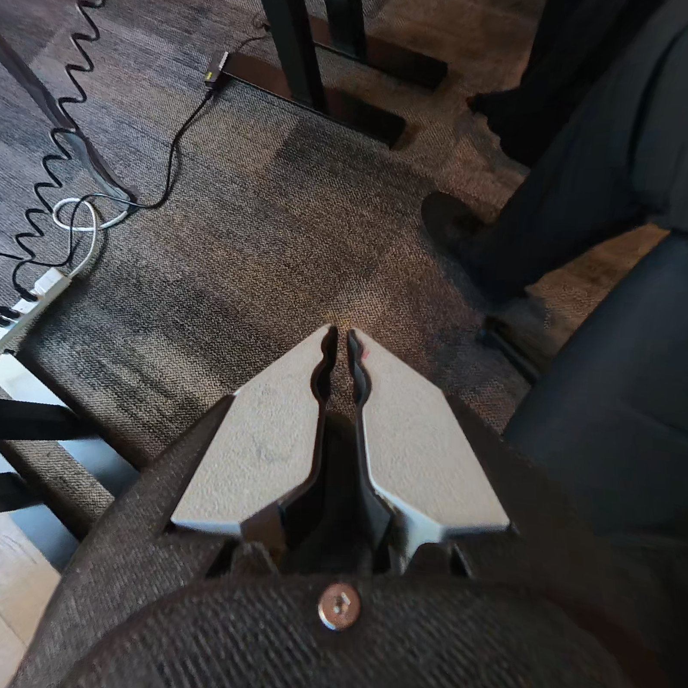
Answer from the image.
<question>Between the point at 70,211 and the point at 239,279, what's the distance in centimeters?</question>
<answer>59.4 cm.</answer>
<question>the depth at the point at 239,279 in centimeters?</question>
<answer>88.1 cm.</answer>
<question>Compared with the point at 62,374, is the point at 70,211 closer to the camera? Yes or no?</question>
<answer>No.</answer>
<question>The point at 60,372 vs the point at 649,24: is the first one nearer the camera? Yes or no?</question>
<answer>No.</answer>
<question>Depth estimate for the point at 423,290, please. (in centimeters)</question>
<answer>79.9 cm.</answer>
